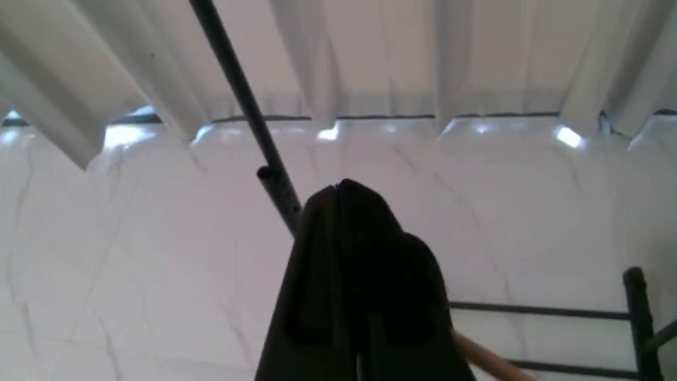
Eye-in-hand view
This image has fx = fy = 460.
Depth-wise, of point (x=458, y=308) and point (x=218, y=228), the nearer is point (x=458, y=308).
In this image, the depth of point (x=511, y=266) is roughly 130 centimetres.
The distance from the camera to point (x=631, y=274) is 121 centimetres.
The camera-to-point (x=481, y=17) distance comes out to 131 centimetres.
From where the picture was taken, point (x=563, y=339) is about 117 centimetres away.
